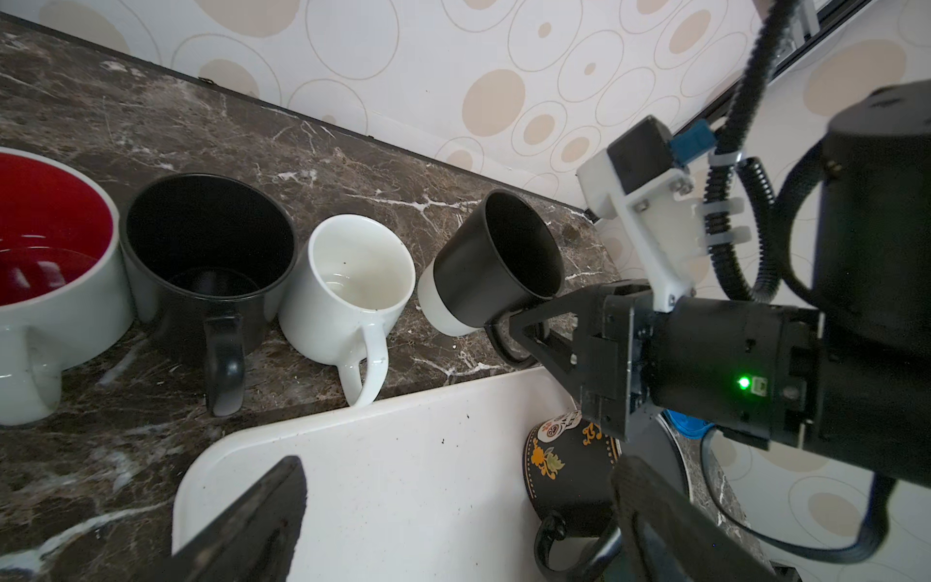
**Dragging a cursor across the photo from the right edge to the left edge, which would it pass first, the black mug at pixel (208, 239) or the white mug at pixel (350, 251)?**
the white mug

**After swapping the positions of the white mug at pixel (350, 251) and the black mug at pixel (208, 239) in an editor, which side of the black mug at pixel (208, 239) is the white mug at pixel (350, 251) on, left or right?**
left

